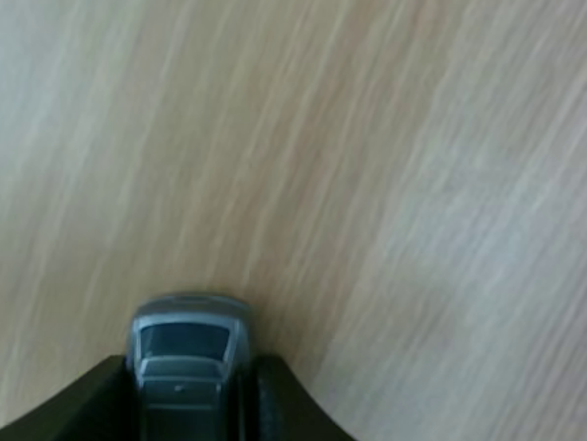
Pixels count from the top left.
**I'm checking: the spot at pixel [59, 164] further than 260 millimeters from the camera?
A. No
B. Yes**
A

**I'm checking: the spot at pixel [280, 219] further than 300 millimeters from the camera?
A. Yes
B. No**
B

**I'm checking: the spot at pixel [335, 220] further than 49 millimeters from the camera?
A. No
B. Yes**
B

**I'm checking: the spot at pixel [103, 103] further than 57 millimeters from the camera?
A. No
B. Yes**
B

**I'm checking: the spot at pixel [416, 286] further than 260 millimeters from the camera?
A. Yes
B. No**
B

